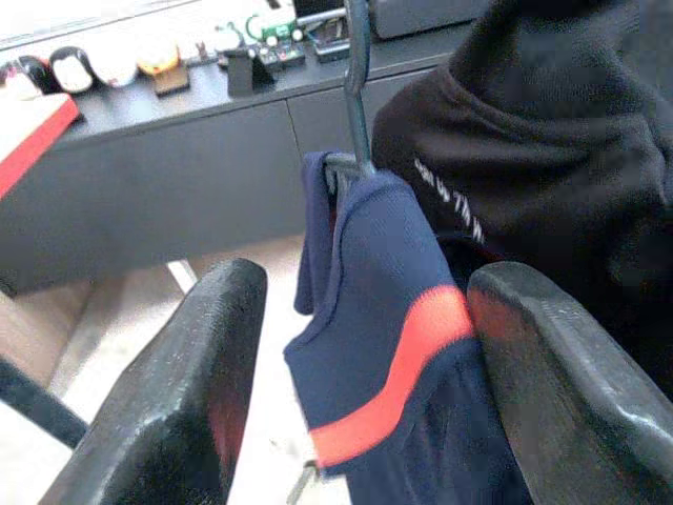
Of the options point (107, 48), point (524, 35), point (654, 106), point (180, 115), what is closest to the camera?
point (654, 106)

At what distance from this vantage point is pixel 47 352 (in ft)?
3.508

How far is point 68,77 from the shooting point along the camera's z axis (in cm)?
98.2

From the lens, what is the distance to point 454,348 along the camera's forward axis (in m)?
0.091

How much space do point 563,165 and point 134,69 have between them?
1118 millimetres

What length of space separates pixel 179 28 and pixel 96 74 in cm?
22.6

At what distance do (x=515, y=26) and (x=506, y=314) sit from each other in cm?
11.0

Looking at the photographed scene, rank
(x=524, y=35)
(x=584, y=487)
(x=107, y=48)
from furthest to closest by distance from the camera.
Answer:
(x=107, y=48) > (x=524, y=35) > (x=584, y=487)

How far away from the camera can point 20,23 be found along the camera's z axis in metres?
0.994

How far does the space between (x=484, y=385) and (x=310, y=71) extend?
2.781ft

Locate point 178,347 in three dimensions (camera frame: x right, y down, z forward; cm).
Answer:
(-2.4, 1.4, 6.3)

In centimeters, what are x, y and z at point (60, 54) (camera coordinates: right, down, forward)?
(-65.9, -46.3, 99.1)

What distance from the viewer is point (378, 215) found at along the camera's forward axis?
5.06 inches

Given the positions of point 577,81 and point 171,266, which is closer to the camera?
point 577,81

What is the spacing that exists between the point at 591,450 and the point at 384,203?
0.277ft

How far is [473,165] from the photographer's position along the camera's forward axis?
15.9 centimetres

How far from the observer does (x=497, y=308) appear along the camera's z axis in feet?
0.269

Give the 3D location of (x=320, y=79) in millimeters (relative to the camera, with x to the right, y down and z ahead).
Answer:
(-39, -324, 798)

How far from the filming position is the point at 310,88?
791 millimetres

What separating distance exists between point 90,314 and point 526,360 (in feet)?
4.530

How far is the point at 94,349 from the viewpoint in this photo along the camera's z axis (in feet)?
3.660

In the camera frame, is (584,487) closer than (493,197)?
Yes

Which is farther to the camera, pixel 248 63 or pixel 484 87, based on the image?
pixel 248 63
